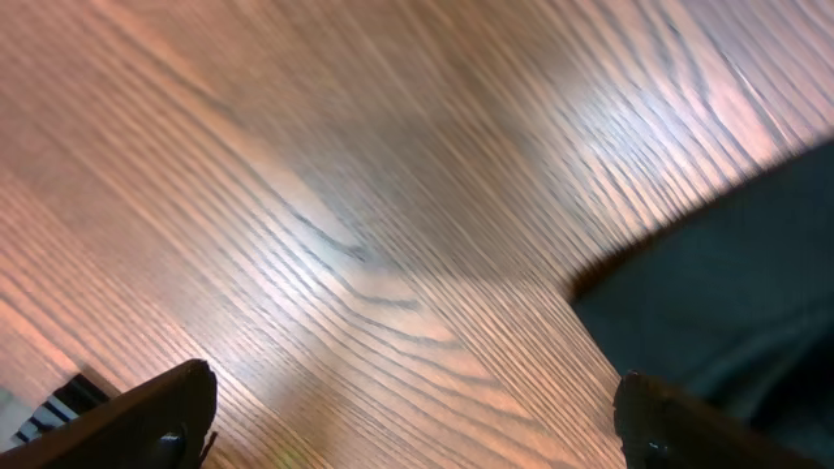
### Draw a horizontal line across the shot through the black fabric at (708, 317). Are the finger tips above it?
no

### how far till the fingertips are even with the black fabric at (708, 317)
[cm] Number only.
8.5

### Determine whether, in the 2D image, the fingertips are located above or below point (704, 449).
above

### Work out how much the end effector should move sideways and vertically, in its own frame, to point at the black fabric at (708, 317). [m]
0.133 to the right; 0.046 down

